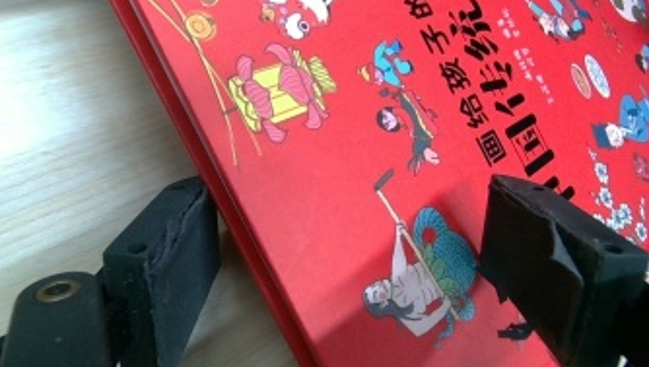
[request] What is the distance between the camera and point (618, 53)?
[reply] 17.0 cm from the camera.
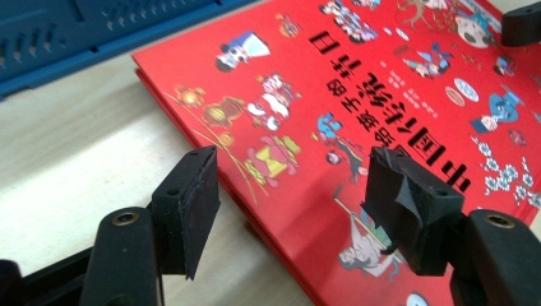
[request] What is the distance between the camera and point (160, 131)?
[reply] 13.8 cm from the camera.
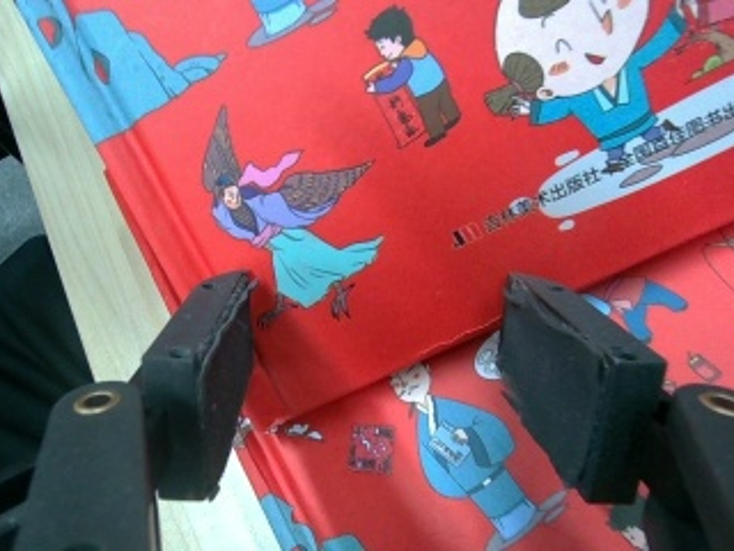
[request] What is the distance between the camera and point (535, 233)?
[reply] 10.7 cm from the camera.
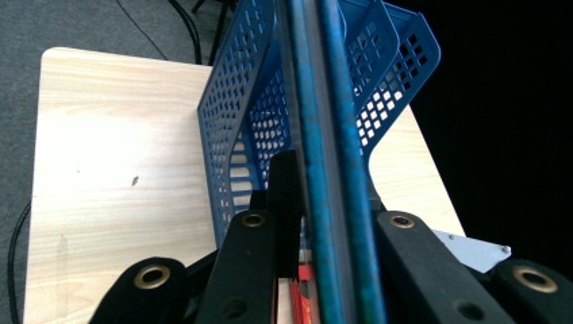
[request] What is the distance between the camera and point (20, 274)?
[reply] 80.8 cm from the camera.
